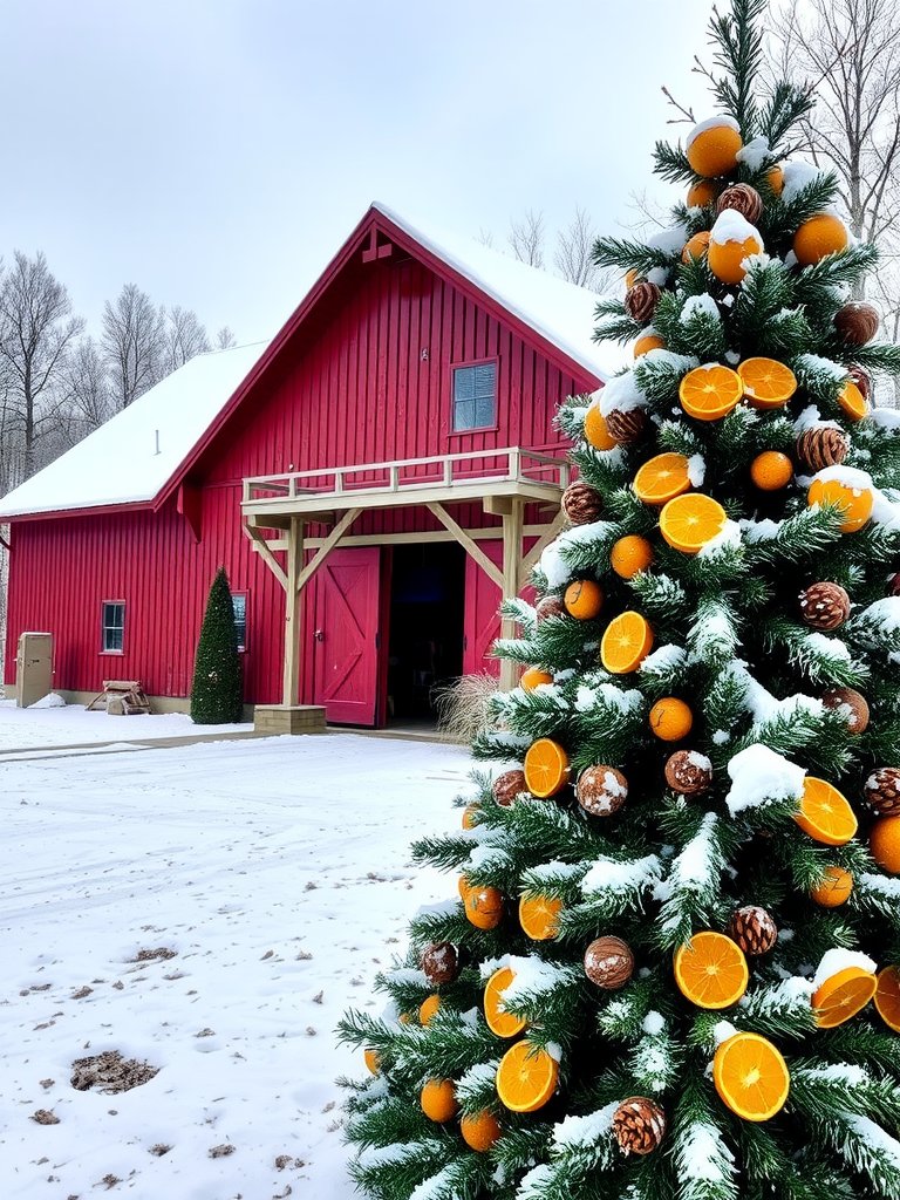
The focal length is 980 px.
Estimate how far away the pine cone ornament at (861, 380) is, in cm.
196.2
